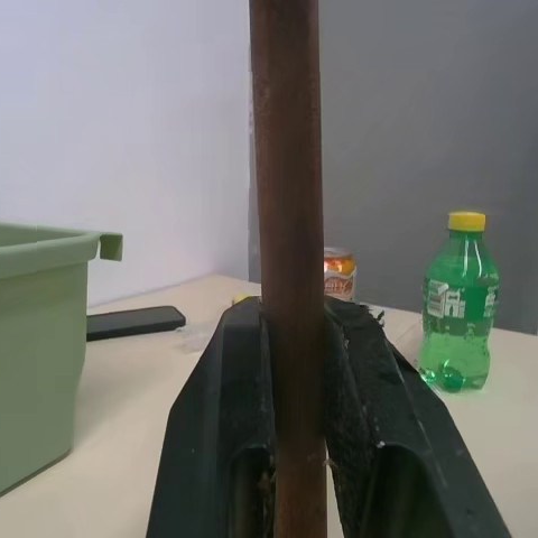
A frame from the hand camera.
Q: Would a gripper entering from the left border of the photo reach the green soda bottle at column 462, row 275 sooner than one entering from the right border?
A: No.
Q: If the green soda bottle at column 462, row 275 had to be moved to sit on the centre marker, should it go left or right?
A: Left.
